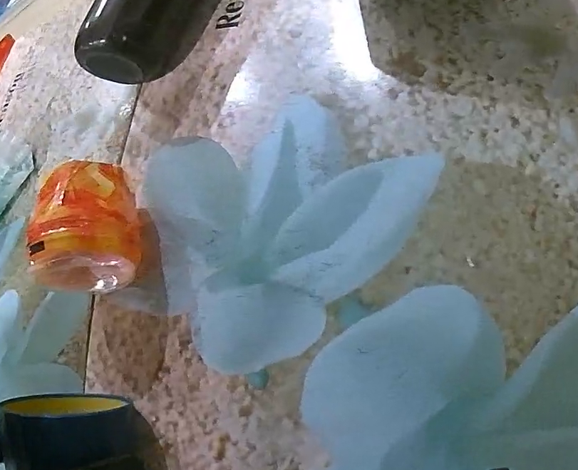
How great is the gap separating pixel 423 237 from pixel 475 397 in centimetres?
7.2

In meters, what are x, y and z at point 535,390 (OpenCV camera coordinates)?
(0.100, 0.057, 0.147)

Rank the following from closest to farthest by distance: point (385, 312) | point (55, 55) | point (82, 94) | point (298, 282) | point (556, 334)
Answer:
point (556, 334) → point (385, 312) → point (298, 282) → point (82, 94) → point (55, 55)

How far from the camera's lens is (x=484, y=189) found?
183 mm

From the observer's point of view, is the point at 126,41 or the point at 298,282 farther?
the point at 126,41

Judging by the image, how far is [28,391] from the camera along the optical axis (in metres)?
0.268

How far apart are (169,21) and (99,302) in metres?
0.193

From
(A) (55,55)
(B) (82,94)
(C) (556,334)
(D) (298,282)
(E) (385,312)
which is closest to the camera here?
(C) (556,334)

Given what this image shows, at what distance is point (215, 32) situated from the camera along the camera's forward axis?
292 millimetres

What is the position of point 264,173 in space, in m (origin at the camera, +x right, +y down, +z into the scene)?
(-0.013, -0.033, 0.232)

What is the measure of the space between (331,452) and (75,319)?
19.0 centimetres

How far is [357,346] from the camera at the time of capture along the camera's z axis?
183 mm

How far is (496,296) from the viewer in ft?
0.546

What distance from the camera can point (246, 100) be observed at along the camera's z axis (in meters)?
0.255

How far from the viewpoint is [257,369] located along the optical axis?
0.650ft

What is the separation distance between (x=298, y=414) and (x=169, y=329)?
86 millimetres

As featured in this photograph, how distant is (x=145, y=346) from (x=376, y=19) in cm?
23.3

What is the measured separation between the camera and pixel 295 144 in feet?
0.754

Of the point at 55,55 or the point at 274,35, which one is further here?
the point at 55,55

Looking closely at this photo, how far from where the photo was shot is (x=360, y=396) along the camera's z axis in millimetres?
175

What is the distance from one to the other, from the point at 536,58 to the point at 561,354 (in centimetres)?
15.1

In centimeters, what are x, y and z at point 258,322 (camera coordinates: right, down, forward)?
(-1.5, 4.1, 20.6)

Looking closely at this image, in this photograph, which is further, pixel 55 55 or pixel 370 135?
pixel 55 55
